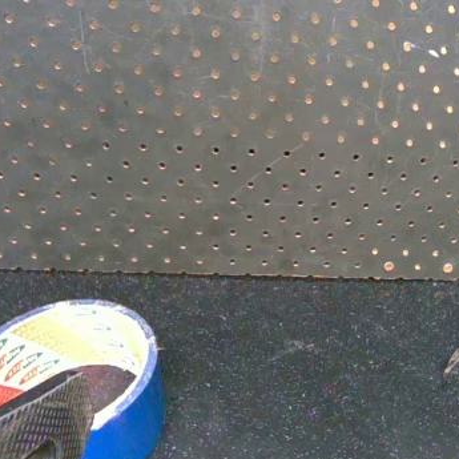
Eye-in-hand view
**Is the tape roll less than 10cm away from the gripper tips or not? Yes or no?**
No.

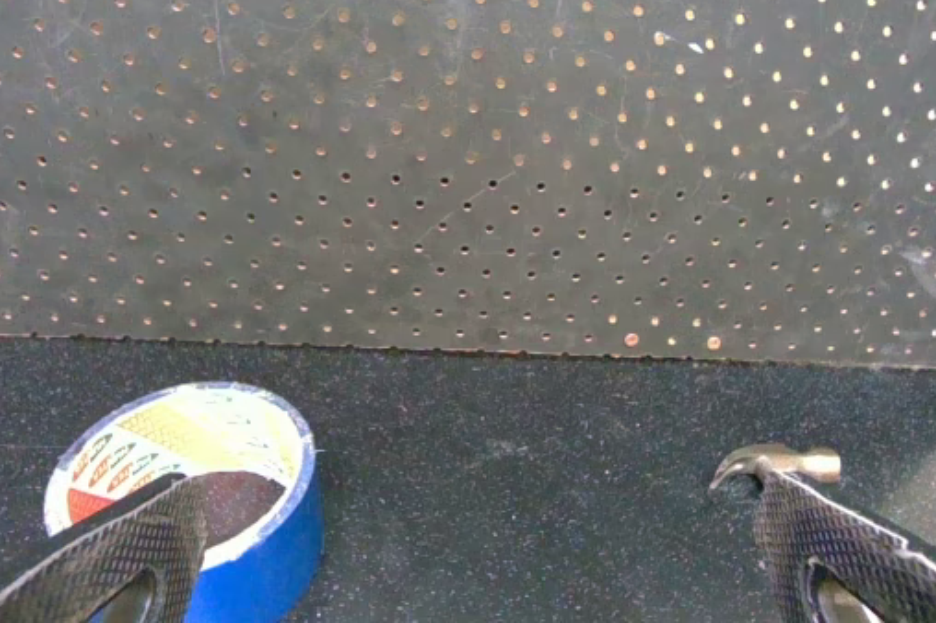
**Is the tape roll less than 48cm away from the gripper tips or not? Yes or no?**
Yes.

